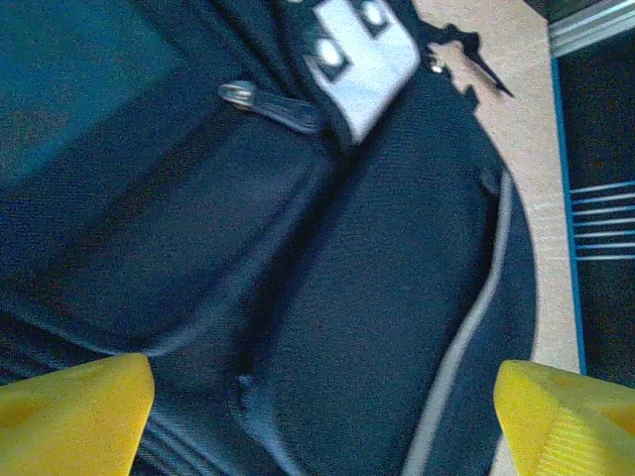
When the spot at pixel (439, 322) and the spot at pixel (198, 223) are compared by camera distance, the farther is the spot at pixel (439, 322).
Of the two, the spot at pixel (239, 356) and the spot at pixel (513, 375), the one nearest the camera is the spot at pixel (513, 375).
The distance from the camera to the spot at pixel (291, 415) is 5 inches.
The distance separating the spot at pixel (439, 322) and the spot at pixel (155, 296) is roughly 5 inches.
